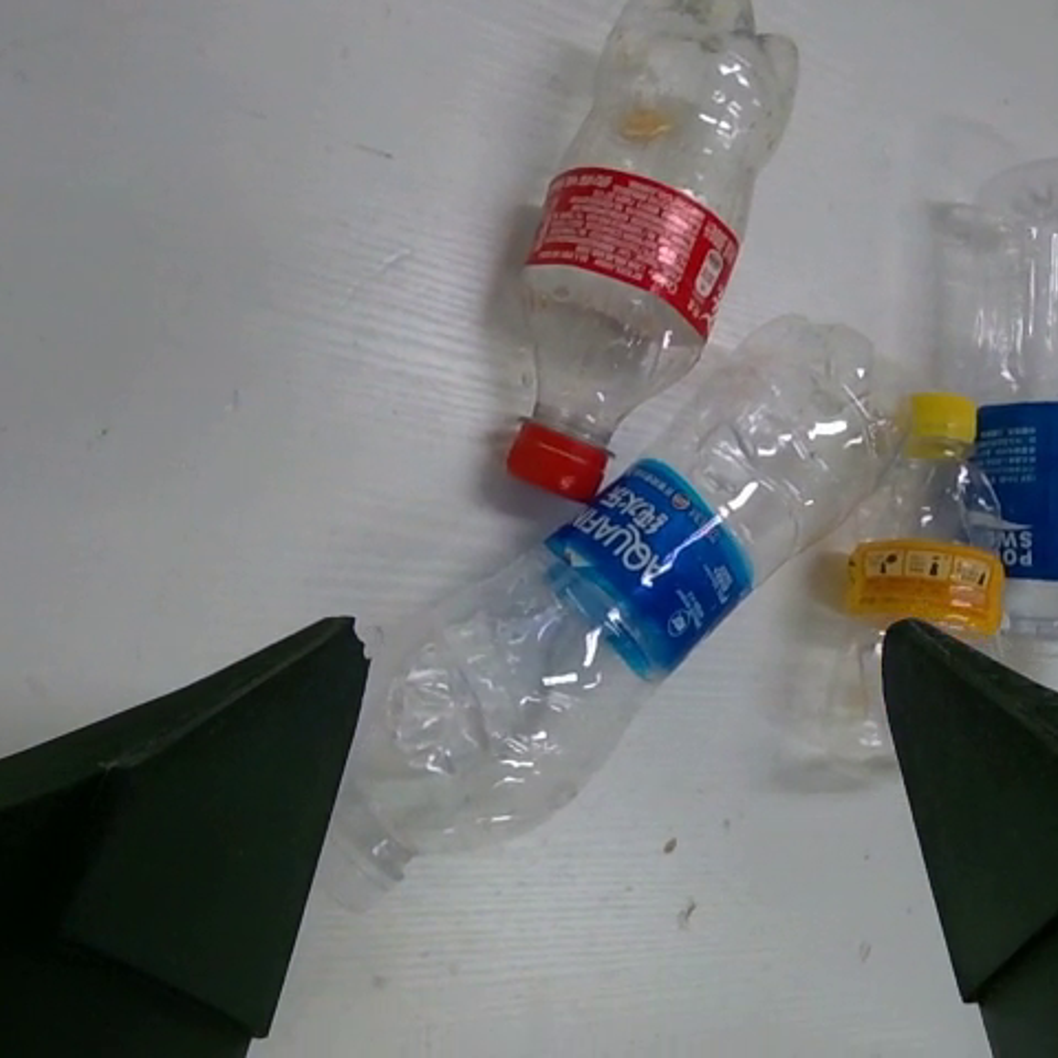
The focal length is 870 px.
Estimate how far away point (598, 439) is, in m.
0.269
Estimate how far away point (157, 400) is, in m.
0.238
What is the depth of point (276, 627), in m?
0.253
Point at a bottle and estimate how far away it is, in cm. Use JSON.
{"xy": [640, 232], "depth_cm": 24.4}
